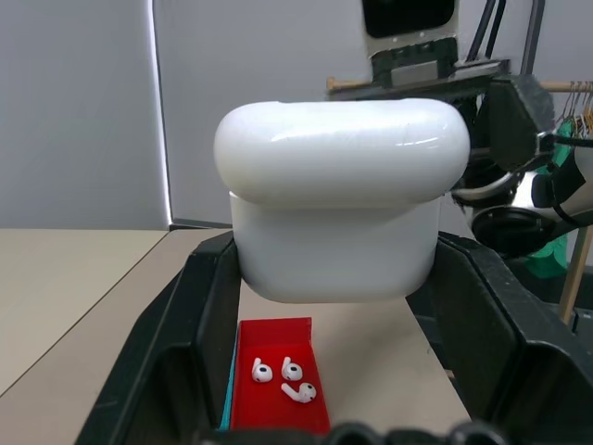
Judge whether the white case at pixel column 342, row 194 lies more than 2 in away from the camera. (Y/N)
Y
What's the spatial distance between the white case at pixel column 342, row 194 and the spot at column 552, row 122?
around 65 mm
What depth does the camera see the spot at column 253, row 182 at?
around 73 mm
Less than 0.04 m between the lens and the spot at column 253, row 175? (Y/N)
N
